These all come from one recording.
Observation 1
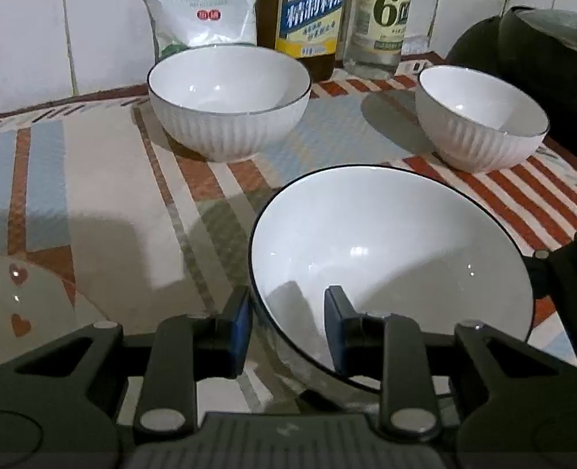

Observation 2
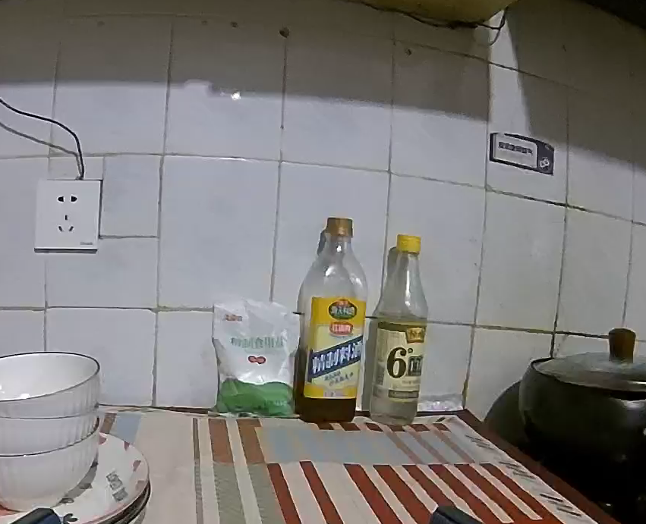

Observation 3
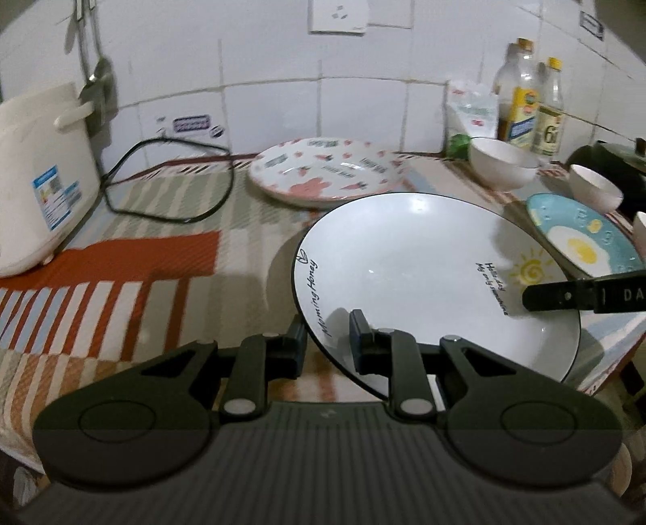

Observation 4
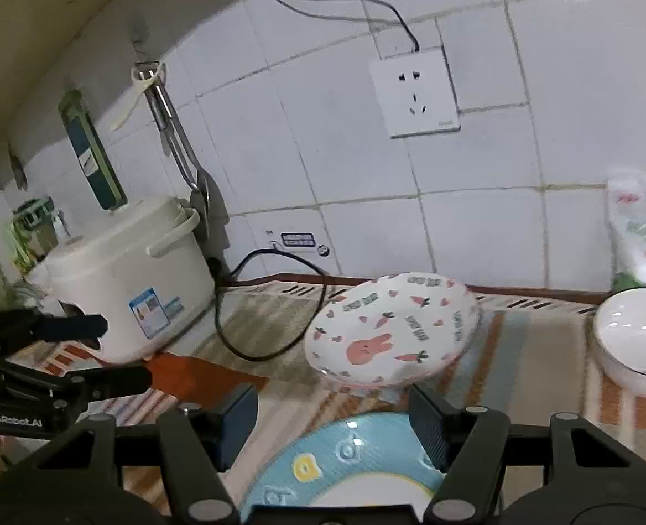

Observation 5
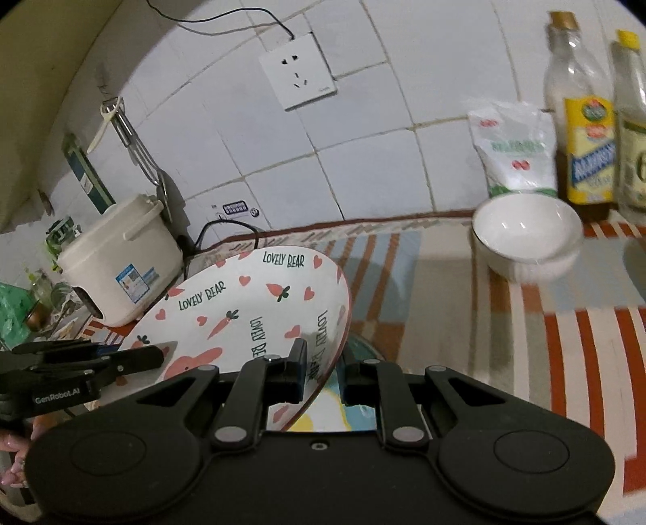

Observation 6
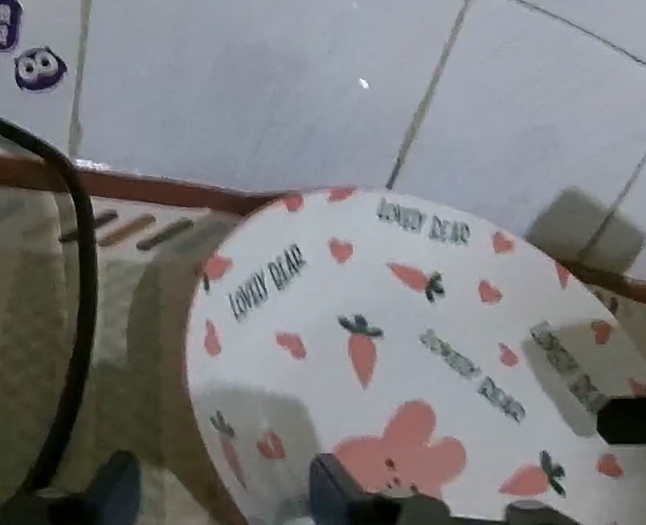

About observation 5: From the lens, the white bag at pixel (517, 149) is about 11.1 in away.
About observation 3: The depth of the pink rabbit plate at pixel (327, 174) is 16.0 in.
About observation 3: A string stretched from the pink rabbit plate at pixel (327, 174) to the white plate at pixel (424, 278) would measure 9.7 in.
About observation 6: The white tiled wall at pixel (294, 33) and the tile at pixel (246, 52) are 0.8 in apart.
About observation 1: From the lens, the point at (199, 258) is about 9.6 in away.
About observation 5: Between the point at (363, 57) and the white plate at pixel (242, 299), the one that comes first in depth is the white plate at pixel (242, 299).
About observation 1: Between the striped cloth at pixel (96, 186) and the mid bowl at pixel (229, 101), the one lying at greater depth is the mid bowl.
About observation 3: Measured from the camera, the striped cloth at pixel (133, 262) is 10.7 in away.
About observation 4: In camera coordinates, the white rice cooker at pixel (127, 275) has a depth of 21.7 in.
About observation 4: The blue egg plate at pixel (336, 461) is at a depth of 12.7 in.
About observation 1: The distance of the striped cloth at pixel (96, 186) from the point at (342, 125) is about 8.4 in.
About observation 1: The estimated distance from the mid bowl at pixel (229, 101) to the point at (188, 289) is 7.0 in.
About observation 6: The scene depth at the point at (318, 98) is 10.2 in.
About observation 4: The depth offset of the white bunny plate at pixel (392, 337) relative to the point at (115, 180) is -13.1 in.
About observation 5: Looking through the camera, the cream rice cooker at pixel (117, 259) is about 18.9 in away.
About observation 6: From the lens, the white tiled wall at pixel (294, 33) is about 9.3 in away.
